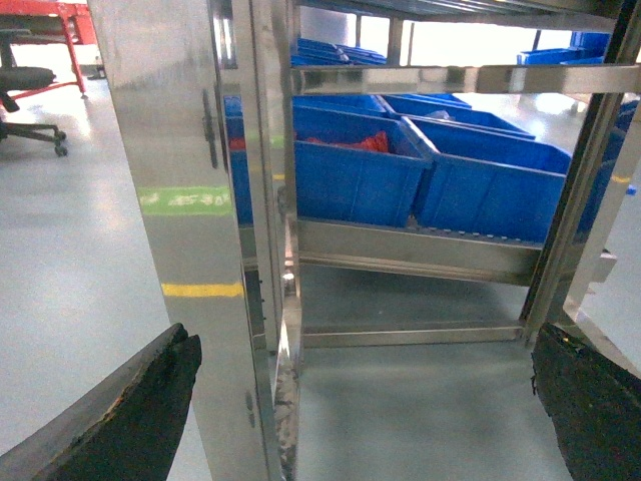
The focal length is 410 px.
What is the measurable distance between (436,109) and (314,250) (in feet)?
3.07

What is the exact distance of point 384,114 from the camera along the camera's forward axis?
1.23 metres

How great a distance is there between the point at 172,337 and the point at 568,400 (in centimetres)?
8.8

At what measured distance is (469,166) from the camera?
33.19 inches

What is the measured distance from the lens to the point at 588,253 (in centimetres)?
76.7

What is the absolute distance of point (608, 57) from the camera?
2.273 feet

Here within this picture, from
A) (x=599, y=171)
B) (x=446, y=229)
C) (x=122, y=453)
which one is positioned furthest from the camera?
(x=446, y=229)

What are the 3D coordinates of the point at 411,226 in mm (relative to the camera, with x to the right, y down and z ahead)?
(192, -48, 922)

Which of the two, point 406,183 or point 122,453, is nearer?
point 122,453

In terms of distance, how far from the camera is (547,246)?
85.7cm

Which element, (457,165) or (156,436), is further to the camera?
(457,165)

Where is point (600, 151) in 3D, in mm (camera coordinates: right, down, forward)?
(487, -171, 711)

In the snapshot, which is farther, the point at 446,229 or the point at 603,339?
the point at 446,229

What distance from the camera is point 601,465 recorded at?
0.08m

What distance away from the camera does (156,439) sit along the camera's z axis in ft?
0.26

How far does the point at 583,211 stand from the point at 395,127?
0.52 m

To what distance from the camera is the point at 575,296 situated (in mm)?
819

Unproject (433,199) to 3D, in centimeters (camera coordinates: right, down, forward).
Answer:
(23.3, -10.6, 88.7)

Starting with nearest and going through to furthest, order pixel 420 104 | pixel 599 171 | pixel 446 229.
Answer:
pixel 599 171 < pixel 446 229 < pixel 420 104

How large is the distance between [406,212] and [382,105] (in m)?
0.59

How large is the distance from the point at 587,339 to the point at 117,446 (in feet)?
2.98

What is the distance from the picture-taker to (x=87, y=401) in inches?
2.77
